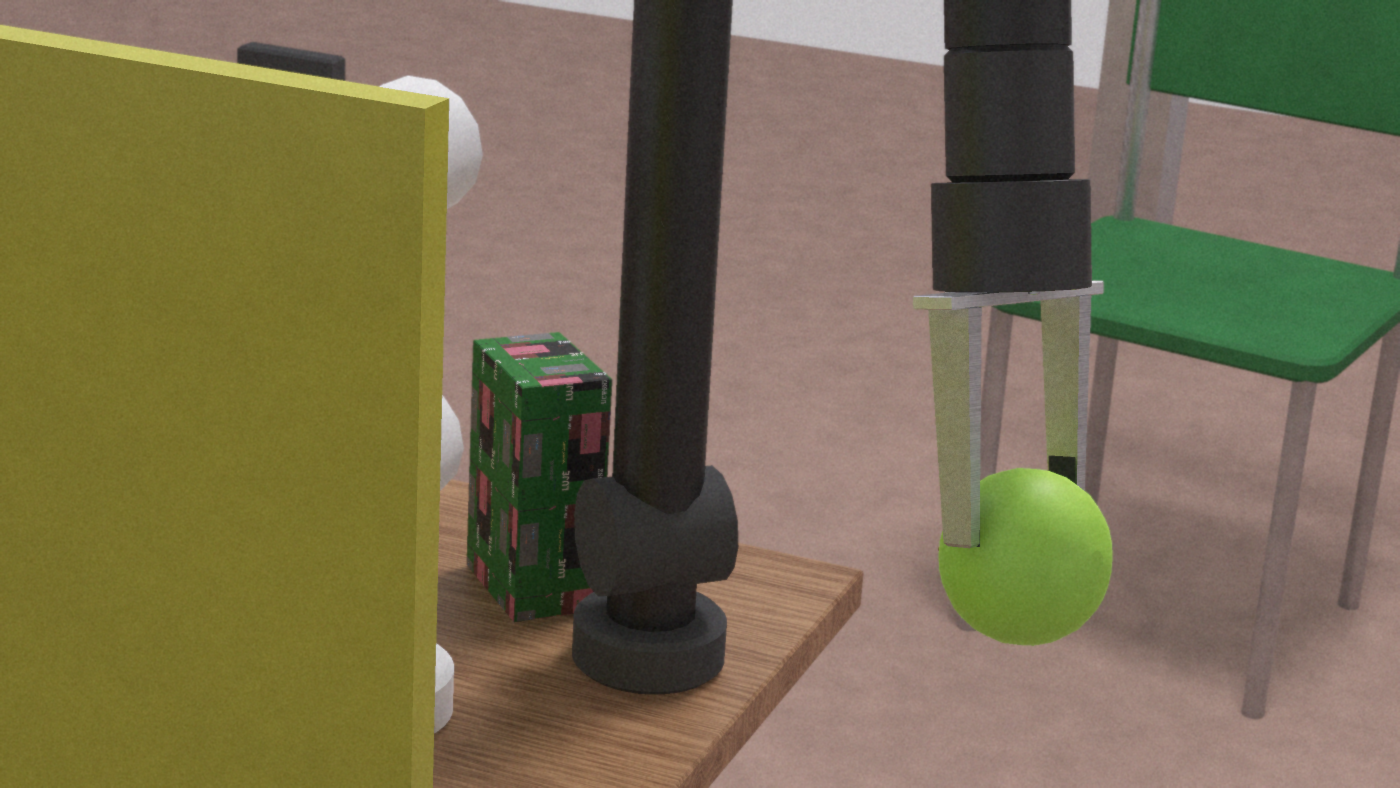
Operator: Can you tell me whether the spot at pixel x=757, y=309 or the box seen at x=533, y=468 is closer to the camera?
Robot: the box seen at x=533, y=468
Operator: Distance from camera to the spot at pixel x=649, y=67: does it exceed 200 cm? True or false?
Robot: false
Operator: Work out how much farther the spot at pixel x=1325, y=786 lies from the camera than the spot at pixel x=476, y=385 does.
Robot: 118 cm
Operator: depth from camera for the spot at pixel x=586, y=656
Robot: 152 cm
